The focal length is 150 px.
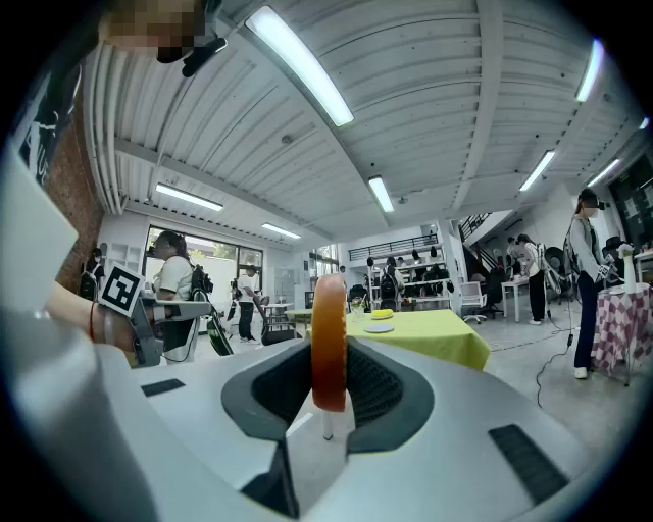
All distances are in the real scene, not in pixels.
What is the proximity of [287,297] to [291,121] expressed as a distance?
189.28 inches

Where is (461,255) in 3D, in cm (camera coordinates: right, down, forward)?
(492.5, -23.9, 469.8)

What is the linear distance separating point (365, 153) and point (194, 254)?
4.648 m

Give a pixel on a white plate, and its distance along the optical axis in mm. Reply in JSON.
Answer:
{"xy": [380, 328], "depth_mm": 707}

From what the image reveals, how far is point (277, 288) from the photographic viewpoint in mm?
4843

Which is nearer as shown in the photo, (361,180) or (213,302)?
(361,180)

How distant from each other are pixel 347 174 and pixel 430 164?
1.455 metres

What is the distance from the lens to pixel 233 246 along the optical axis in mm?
4433

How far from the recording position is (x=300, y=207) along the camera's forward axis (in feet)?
11.178

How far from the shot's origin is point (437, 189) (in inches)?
107.34

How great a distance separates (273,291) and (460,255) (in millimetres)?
6790

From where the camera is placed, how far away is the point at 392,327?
0.708 meters

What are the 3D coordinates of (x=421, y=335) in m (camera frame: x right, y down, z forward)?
(0.376, 0.301, 0.536)

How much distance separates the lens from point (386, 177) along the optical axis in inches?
98.93

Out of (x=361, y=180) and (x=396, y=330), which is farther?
(x=361, y=180)

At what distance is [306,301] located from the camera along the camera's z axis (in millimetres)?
5820

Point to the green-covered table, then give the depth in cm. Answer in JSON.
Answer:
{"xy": [435, 335], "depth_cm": 50.5}

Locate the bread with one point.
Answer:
(329, 335)

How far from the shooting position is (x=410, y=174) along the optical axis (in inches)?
94.16

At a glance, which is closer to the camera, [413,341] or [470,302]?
[413,341]
